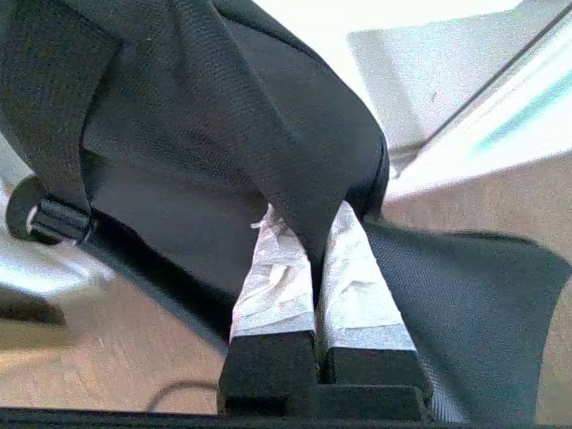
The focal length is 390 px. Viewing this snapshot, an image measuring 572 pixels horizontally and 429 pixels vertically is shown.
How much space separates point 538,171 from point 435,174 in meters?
0.508

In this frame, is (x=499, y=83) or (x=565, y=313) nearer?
(x=499, y=83)

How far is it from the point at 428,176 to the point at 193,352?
0.641m

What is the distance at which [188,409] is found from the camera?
2.426ft

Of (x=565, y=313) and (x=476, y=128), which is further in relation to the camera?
(x=565, y=313)

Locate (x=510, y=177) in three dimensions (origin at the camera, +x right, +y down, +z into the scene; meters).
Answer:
(0.655, -0.108, 1.146)

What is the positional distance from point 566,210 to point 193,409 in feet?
3.771

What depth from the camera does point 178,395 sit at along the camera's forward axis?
73.7 cm

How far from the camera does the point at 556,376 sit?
0.931 meters

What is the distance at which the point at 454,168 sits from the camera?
871 millimetres

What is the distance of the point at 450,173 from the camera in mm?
903

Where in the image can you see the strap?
(269,149)

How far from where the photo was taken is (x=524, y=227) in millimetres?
1087

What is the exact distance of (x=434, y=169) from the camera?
0.844 meters

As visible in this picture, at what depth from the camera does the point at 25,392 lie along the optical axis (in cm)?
68.5

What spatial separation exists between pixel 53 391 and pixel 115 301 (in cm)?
19.5

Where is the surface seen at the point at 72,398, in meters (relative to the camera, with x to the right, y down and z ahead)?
(-0.401, 0.347, 0.698)
